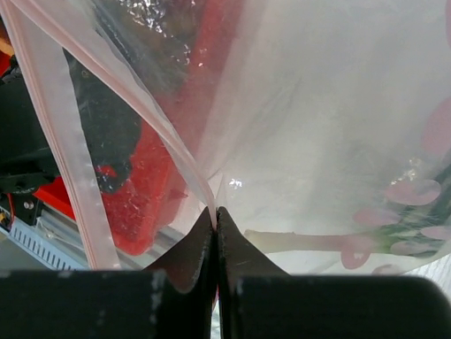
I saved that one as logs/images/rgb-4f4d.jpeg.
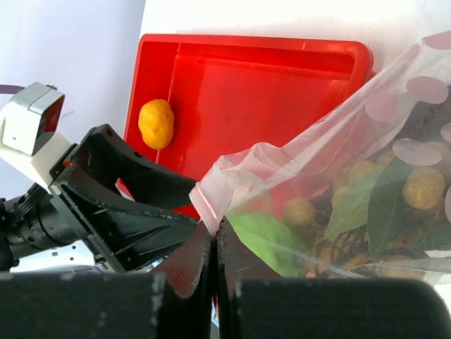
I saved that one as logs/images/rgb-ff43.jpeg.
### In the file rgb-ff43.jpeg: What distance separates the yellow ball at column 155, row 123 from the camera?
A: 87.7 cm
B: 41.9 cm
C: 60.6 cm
C

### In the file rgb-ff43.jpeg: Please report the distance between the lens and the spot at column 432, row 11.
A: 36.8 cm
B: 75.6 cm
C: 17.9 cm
A

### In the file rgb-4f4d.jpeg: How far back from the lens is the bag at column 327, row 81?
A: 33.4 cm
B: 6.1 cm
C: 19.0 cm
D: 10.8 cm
A

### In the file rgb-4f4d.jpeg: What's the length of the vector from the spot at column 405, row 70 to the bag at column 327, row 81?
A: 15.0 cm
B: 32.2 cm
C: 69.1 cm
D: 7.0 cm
D

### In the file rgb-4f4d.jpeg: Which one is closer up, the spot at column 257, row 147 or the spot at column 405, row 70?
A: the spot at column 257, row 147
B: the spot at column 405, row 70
B

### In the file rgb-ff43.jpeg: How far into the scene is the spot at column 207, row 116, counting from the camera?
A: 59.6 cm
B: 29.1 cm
A

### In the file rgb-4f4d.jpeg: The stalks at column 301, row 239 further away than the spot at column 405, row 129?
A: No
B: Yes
B

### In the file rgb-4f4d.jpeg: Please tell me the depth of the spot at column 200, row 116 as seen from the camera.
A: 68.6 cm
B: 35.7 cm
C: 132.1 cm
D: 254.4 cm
B

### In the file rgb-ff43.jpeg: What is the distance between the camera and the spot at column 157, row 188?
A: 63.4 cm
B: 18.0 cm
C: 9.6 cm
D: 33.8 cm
D

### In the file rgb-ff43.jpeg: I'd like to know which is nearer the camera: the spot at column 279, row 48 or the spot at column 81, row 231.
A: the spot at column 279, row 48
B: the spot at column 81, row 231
B

